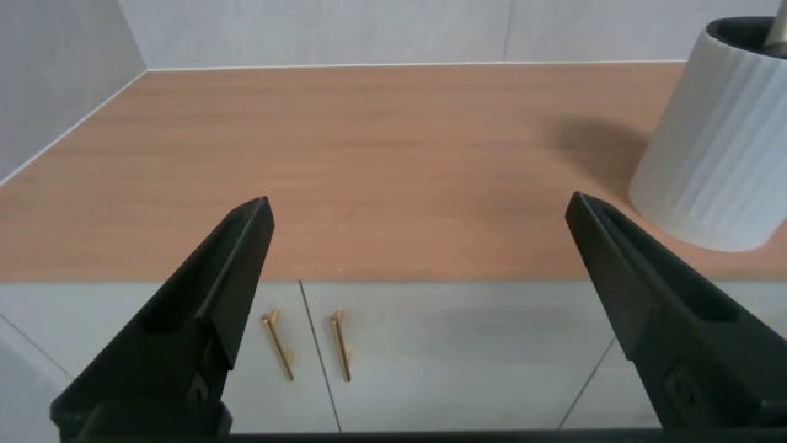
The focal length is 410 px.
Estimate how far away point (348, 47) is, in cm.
85.2
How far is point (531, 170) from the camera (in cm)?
55.1
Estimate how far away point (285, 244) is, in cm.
44.3
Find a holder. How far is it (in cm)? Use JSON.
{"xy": [726, 135], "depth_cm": 37.3}
